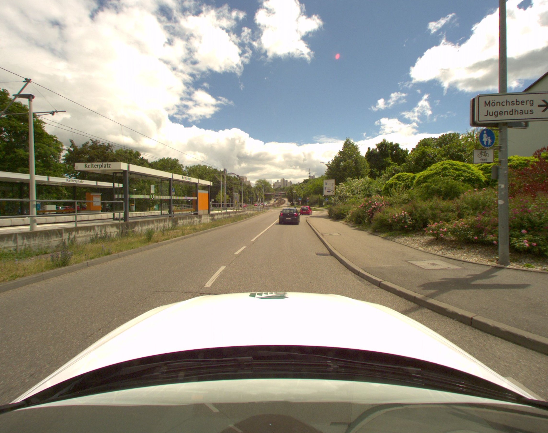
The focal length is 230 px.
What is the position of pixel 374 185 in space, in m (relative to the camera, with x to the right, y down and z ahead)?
(11.25, -3.52, 26.58)

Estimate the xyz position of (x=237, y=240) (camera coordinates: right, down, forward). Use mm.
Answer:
(-1666, 1057, 10541)

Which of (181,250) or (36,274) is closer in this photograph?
(36,274)

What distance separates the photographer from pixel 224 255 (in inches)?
284

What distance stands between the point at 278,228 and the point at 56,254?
11.8 meters

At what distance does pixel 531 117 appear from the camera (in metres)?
5.05

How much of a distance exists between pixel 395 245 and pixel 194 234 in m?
8.89

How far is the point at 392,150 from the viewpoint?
4494 cm

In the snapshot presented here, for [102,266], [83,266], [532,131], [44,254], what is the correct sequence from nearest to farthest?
[83,266], [102,266], [44,254], [532,131]

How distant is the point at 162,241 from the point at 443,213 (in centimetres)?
1088

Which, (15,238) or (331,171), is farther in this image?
(331,171)

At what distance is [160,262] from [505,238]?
8.86 m

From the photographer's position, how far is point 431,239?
8306mm

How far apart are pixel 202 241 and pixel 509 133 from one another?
33.5 meters

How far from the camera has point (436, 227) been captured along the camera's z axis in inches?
315

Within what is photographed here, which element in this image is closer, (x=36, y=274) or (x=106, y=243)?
(x=36, y=274)

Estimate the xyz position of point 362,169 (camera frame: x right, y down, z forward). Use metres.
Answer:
(11.27, -5.95, 30.07)

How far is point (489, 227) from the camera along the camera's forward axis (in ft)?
20.7

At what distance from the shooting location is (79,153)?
26064 mm

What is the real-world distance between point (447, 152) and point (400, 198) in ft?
54.1

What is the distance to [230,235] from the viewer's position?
39.6 ft

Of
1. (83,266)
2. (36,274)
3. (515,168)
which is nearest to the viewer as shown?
(36,274)

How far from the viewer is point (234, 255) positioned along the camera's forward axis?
739cm
